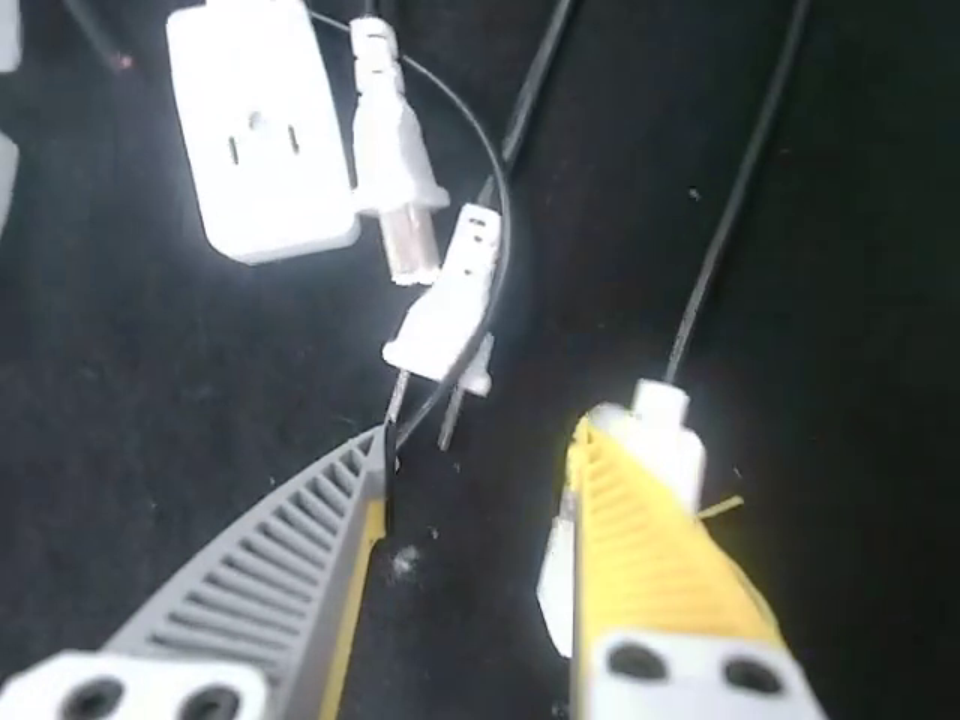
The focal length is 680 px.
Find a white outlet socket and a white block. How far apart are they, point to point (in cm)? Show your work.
White outlet socket: at (264, 128), depth: about 13.9 cm
White block: at (662, 417), depth: about 14.3 cm
Offset across the image: about 10.1 cm
Depth offset = 14.3 - 13.9 = 0.4 cm
Distance = sqrt(offset across the image^2 + depth offset^2) = sqrt(10.1^2 + 0.4^2) = 10.1 cm
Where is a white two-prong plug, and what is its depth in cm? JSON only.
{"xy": [447, 299], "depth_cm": 14.7}
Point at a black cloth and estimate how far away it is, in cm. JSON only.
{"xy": [842, 225], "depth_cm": 15.3}
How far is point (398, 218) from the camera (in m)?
0.138
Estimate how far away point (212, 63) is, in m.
0.137
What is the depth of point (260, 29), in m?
0.139
